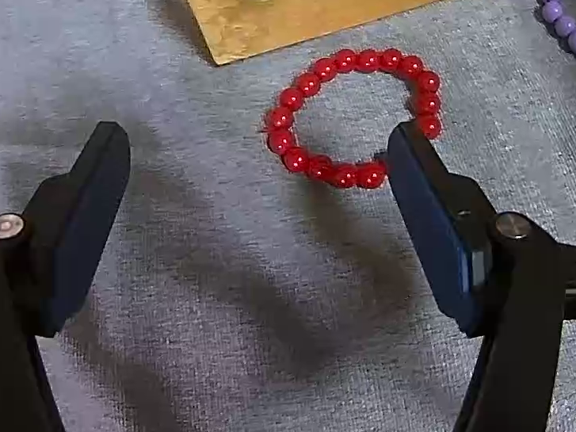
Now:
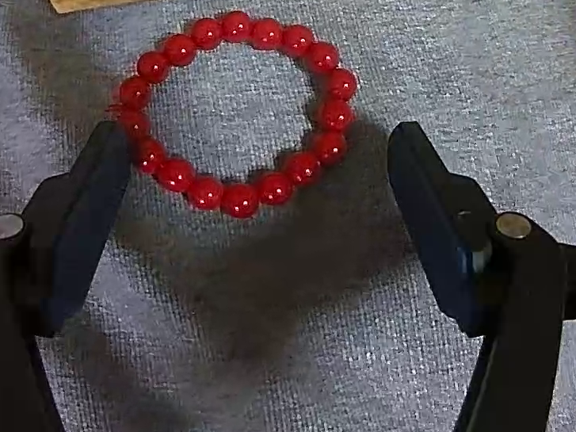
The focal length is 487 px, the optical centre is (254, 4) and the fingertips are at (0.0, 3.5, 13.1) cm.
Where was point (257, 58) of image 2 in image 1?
[370, 76]
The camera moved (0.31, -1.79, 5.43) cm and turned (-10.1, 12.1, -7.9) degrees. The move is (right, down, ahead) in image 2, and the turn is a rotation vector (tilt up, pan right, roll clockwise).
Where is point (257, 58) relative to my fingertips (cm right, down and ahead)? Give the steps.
In image 1: (370, 76)
Lens distortion: small
With the camera's turn undone = (370, 76) rotated by (10.1, -12.1, 7.9) degrees = (260, -3)
Disparity in y = -3 - 58 = -61 px
Pixels from centre = -3 - 4 = -7 px
Depth = (focal length * move down - pixels from centre * move ahead) / disparity = (487 * (-1.79) - (-7) * 5.43) / (-61) = (-871.73 - (-38.01)) / (-61) = -833.72 / (-61) = 13.7 cm
Right of the camera = (x - centre x) * depth / focal length = (257 - 254) * 13.7 / 487 = 0.1 cm
Down from the camera = (y - centre y) * depth / focal length = (58 - 4) * 13.7 / 487 = 1.5 cm
From the fingertips = (right, down, depth) - fingertips = (0.1, 1.5, 13.7) - (0.0, 3.5, 13.1) = (0.1, -2.0, 0.6) cm
Between the fingers? maybe
